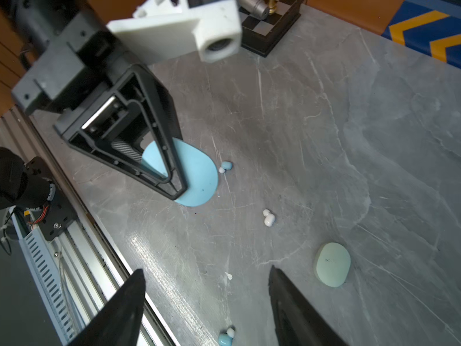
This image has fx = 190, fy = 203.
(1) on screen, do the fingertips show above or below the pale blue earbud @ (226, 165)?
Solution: below
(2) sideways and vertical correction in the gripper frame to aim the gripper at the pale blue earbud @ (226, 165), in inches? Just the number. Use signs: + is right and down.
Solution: (+1.3, +3.0)
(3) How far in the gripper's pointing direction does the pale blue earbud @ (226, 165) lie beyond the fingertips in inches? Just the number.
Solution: 11.0
